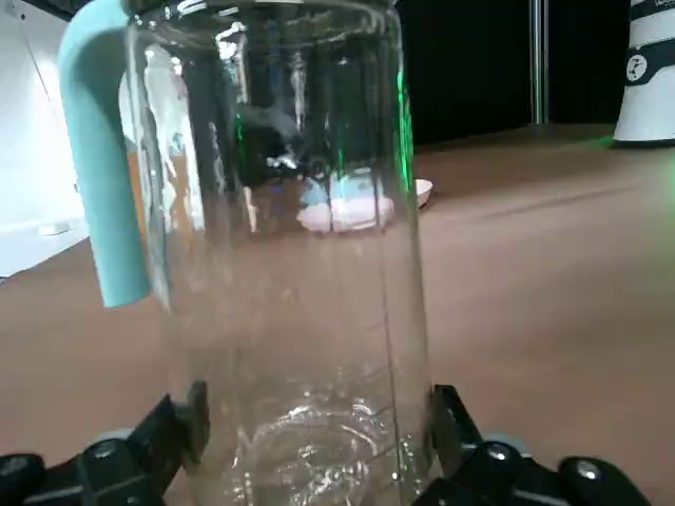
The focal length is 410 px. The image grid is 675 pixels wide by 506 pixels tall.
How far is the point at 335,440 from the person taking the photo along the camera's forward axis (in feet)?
0.426

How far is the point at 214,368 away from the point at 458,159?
83.2 centimetres

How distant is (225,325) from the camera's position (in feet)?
0.393

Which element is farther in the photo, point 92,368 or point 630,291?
point 92,368

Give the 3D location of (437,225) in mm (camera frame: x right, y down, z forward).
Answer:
(105, -36, 441)

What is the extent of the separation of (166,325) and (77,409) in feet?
0.513

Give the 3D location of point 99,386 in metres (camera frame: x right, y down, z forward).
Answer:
(-0.146, 0.078, 0.247)

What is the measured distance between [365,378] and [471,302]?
157 millimetres

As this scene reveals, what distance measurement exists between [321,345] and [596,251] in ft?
0.895

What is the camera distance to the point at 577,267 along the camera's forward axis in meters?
0.288

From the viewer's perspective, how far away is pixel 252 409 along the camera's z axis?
12.6 centimetres

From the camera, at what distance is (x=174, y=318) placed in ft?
0.393

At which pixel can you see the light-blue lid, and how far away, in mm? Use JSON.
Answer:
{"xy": [101, 179], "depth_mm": 158}

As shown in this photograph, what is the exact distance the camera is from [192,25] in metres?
0.105

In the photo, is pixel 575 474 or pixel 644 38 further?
pixel 644 38

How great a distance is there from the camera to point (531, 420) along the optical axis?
16.5 centimetres

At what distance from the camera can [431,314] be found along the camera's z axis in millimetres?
261

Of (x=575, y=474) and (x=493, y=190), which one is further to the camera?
(x=493, y=190)

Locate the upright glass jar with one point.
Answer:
(286, 210)
